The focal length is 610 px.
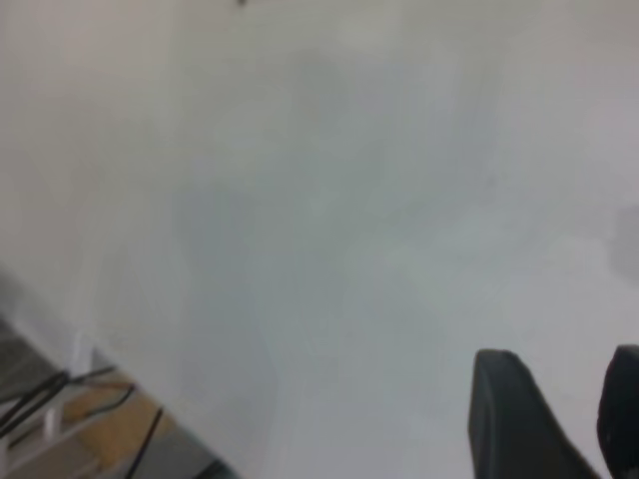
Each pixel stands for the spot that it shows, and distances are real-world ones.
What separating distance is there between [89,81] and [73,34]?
0.026 metres

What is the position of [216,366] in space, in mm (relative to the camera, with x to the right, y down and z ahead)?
(-54, 67, 336)

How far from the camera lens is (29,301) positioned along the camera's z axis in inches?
17.12

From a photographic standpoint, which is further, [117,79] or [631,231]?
[117,79]

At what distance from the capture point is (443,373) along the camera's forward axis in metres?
0.254

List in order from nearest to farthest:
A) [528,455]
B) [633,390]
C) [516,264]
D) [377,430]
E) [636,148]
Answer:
[528,455]
[633,390]
[636,148]
[516,264]
[377,430]

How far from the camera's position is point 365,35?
236mm

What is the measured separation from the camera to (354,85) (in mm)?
244

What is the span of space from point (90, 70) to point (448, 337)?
238 millimetres

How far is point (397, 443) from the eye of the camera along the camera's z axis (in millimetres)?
277

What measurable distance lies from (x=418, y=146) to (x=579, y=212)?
0.063 m

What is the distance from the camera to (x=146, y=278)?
1.154 ft

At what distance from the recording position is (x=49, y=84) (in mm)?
359

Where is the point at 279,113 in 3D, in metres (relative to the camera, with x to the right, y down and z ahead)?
(-0.015, -0.058, 0.269)

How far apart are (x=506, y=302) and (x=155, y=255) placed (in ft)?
0.649

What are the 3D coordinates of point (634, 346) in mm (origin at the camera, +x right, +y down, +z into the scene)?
(109, 35, 208)

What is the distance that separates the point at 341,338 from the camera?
11.02 inches

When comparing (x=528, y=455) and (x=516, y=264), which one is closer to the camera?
(x=528, y=455)

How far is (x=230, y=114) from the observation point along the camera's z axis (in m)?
0.285

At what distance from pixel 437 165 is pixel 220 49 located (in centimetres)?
11.8

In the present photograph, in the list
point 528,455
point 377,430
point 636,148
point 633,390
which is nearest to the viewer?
point 528,455

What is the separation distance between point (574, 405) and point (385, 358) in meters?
0.078

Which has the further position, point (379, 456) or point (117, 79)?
point (117, 79)
